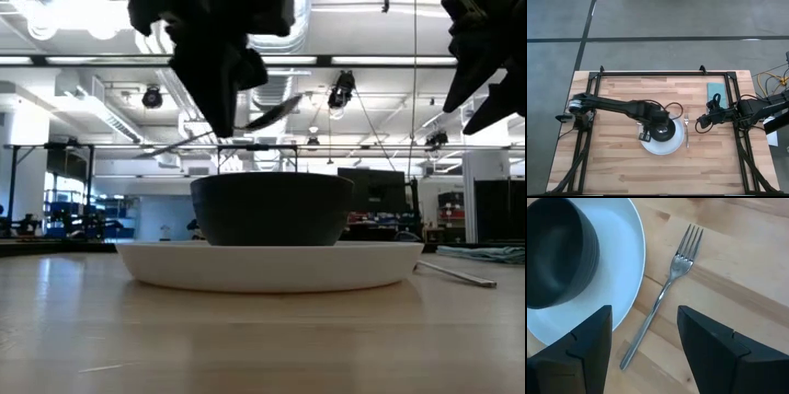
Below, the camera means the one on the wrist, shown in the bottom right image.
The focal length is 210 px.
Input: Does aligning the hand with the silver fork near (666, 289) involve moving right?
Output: Yes
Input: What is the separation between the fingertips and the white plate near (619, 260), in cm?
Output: 20 cm
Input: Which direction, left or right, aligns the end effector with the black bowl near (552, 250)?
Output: Left
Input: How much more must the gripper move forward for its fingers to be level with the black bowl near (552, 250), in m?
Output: 0.23 m
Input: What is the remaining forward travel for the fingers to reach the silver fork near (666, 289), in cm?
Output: 15 cm
